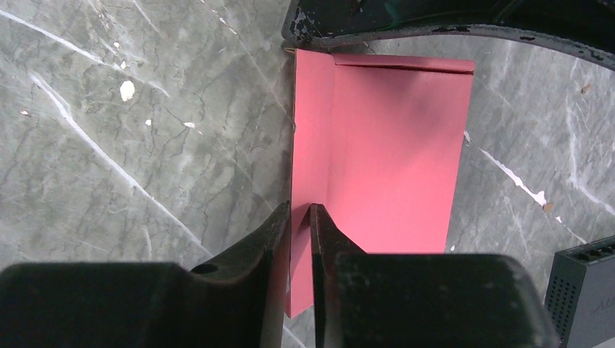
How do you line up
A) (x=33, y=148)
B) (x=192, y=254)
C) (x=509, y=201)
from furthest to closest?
(x=509, y=201) → (x=192, y=254) → (x=33, y=148)

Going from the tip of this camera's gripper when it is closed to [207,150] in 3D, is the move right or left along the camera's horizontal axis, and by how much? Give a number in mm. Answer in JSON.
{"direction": "left", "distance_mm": 46}

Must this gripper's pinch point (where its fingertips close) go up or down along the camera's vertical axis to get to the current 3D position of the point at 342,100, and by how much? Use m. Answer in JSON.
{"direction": "up", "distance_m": 0.052}

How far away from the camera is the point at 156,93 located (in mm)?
139

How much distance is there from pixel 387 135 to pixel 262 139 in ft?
0.208

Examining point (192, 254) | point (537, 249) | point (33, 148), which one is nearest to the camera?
point (33, 148)

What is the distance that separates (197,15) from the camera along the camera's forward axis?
0.449 feet

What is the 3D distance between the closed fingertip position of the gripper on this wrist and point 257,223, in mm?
35

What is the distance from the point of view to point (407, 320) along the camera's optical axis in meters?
0.030

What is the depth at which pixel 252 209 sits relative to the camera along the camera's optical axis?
0.169m

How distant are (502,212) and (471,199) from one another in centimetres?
3.9

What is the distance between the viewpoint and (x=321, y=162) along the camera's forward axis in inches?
5.78

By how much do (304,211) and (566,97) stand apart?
226 millimetres

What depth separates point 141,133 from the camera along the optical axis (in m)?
0.141

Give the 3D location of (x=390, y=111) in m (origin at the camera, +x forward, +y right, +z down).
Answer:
(0.156, 0.038, -0.030)

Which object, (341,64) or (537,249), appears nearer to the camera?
(341,64)

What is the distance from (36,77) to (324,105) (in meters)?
0.116

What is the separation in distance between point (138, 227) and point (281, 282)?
8.8 centimetres

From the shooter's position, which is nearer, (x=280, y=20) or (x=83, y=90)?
(x=83, y=90)

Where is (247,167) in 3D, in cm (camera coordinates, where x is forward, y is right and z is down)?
(16.2, -3.4, -0.2)

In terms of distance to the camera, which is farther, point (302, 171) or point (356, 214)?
point (356, 214)

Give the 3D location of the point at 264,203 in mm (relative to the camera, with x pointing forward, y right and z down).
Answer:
(171, -26, 17)

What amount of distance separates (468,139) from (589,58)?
13.9 centimetres

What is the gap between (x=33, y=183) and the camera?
0.131 meters

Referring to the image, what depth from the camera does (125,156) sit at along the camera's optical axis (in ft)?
0.463

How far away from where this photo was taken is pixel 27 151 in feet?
0.420

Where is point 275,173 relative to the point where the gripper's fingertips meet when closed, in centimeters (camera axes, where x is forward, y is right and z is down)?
(1.9, -1.5, -1.8)
